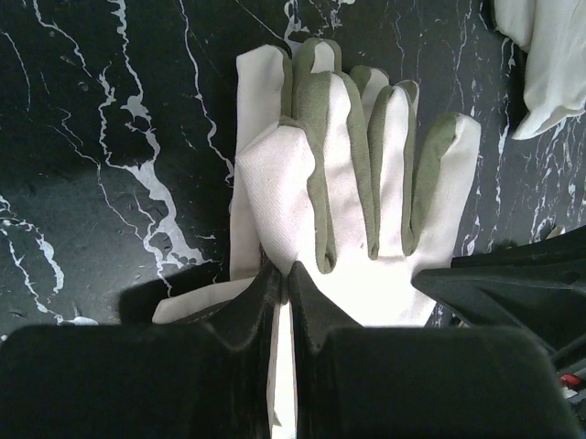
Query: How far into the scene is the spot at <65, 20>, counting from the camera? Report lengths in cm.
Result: 13.1
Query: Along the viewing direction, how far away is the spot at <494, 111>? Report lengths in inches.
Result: 12.5
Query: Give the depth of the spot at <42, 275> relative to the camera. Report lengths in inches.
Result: 6.0
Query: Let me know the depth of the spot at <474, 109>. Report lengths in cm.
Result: 29.8
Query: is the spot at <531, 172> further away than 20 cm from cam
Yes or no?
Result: Yes
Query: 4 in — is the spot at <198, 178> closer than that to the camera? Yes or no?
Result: No
